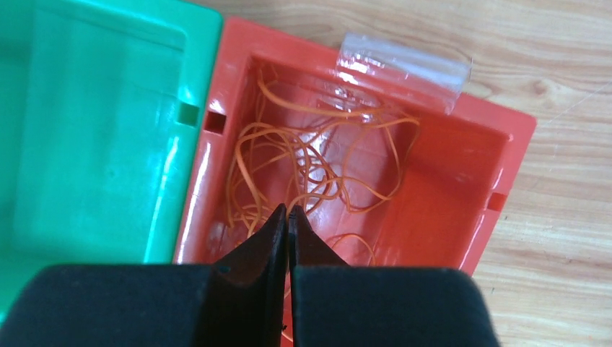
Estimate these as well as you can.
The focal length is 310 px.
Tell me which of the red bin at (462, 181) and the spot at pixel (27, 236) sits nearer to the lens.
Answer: The red bin at (462, 181).
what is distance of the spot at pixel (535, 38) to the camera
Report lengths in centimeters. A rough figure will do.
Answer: ~19 centimeters.
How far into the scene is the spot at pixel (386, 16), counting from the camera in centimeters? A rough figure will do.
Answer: ~18 centimeters.
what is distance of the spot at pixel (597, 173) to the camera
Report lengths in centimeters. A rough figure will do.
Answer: ~21 centimeters.
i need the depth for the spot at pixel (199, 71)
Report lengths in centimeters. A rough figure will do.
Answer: ~10 centimeters.
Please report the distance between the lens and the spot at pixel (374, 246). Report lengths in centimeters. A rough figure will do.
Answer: ~20 centimeters.
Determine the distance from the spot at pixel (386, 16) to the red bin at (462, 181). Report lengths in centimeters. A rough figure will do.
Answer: ~10 centimeters.
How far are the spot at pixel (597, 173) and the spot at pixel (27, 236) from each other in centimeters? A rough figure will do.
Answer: ~37 centimeters.
